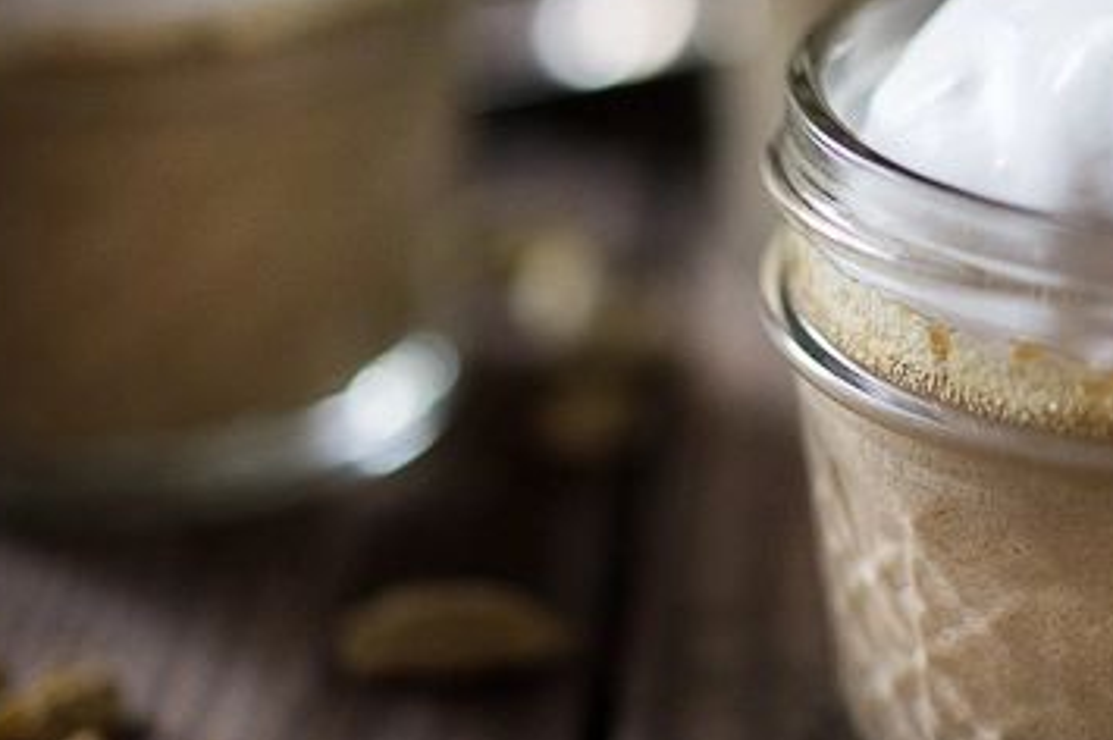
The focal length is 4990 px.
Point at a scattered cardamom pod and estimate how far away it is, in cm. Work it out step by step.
Position in the image: (449, 631)
Opposite edges: (337, 634), (569, 628)
Apparent size = √((569 − 337)² + (634 − 628)²) = 232 px
Actual size ≈ 1.9 cm
Depth = focal length × actual size ÷ apparent size = 4990 × 1.9 ÷ 232 = 40.9 cm
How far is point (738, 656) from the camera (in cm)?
41.3
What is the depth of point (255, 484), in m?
0.444
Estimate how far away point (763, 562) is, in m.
0.431
